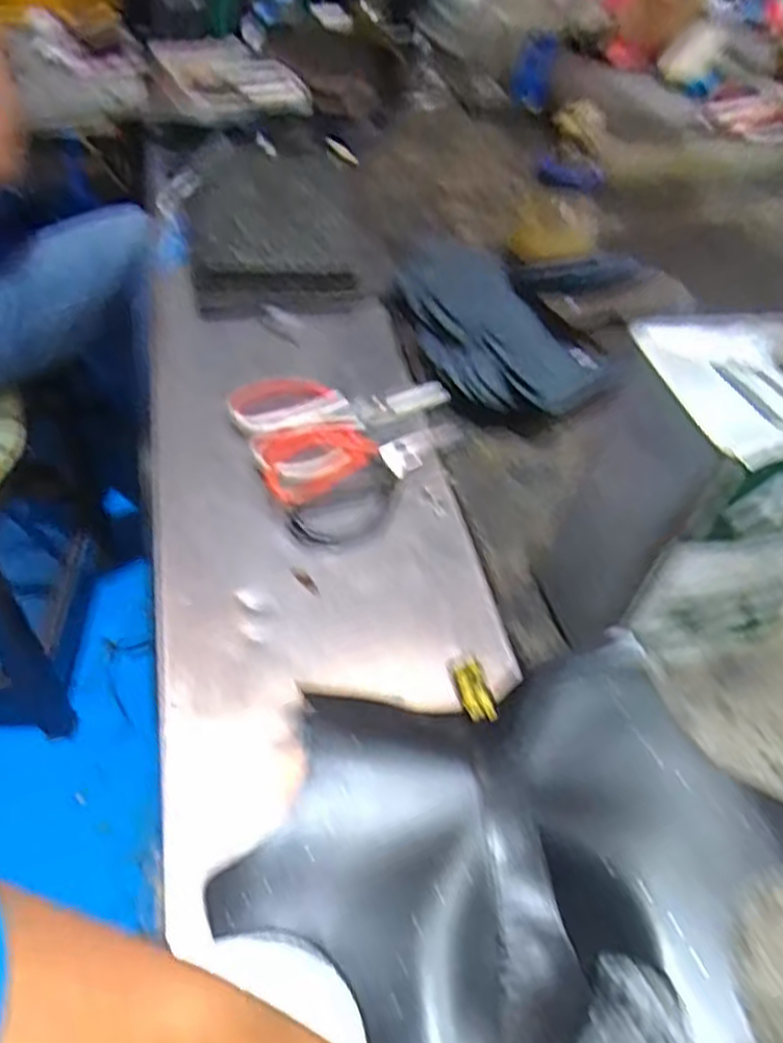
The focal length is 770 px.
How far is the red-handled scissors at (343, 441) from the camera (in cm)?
68.7
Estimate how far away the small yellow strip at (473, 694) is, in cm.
51.8
